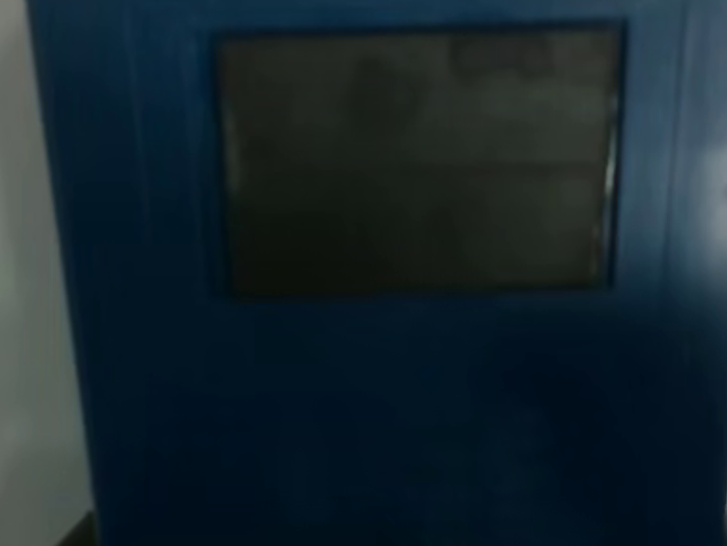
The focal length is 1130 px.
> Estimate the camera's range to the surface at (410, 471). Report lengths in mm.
Somewhere near 90 millimeters.
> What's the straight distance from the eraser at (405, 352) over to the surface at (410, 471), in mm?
Just about 10 millimeters.
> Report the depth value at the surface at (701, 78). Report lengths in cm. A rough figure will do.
I'd say 8 centimeters.
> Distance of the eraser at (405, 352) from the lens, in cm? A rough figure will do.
9 centimeters.
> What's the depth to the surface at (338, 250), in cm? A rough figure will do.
It's about 8 centimeters away.
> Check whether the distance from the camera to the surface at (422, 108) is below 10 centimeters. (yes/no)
Yes.
